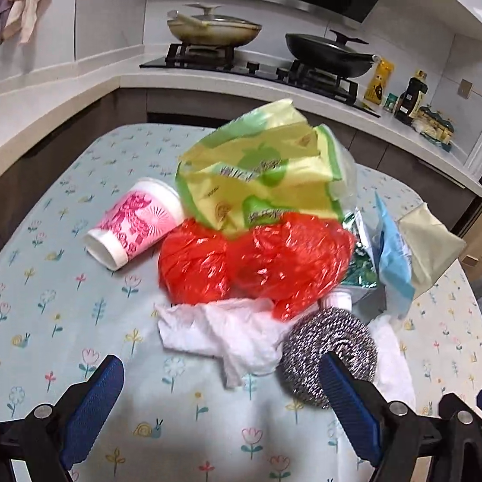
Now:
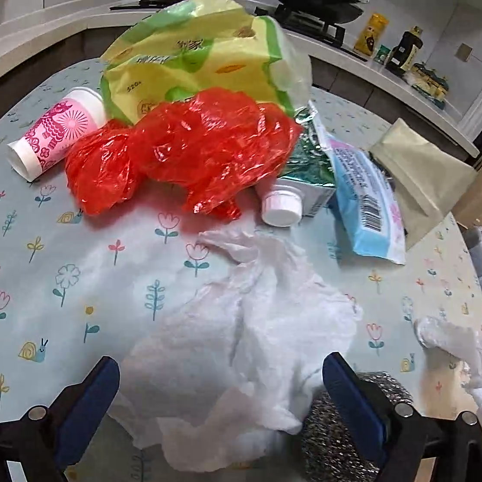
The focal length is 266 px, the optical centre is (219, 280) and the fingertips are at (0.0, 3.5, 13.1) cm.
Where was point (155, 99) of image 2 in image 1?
[231, 204]
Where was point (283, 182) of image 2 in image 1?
[341, 286]
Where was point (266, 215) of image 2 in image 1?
[327, 312]
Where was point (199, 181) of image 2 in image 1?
[288, 297]
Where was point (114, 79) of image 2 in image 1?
[193, 181]
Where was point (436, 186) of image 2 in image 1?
[432, 259]
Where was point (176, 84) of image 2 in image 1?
[252, 193]
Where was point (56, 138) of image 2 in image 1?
[142, 235]
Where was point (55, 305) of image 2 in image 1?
[166, 391]
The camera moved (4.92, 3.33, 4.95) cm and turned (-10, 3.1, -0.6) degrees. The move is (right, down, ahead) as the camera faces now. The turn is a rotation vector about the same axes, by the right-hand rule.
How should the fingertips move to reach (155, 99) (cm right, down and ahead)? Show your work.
Match in image 1: (231, 204)
Lens distortion: too large to triangulate
Depth by eye: about 16.4 cm
Right of the camera: about -4.9 cm
Down from the camera: about -13.8 cm
From the fingertips = (right, down, depth) - fingertips = (-4.9, -13.8, 16.4) - (0.0, 3.5, 13.1) = (-4.9, -17.3, 3.3) cm
Between the fingers? no
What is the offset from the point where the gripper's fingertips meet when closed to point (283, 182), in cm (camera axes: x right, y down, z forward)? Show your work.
Match in image 1: (341, 286)
Lens distortion: too large to triangulate
Depth by eye: about 15.9 cm
Right of the camera: about 4.2 cm
Down from the camera: about -6.3 cm
From the fingertips = (right, down, depth) - fingertips = (4.2, -6.3, 15.9) - (0.0, 3.5, 13.1) = (4.2, -9.8, 2.8) cm
Between the fingers? no
